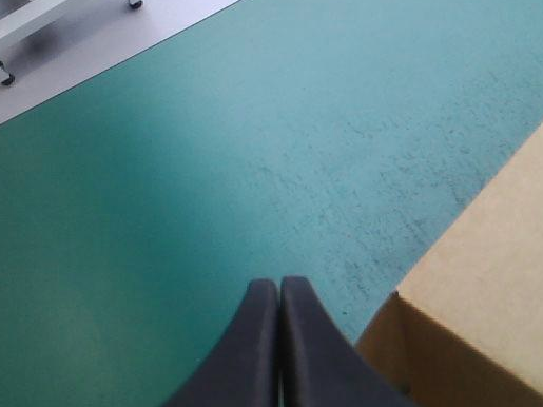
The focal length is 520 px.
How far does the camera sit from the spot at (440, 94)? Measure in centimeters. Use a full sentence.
The spot at (440, 94) lies at roughly 52.7 centimeters from the camera.

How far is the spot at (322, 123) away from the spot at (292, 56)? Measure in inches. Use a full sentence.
Going straight from the spot at (322, 123) to the spot at (292, 56) covers 4.2 inches.

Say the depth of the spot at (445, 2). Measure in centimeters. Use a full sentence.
The spot at (445, 2) has a depth from the camera of 58.5 centimeters.

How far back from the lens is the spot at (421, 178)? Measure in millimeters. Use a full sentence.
The spot at (421, 178) has a depth from the camera of 489 millimeters.

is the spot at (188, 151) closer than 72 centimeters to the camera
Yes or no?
Yes

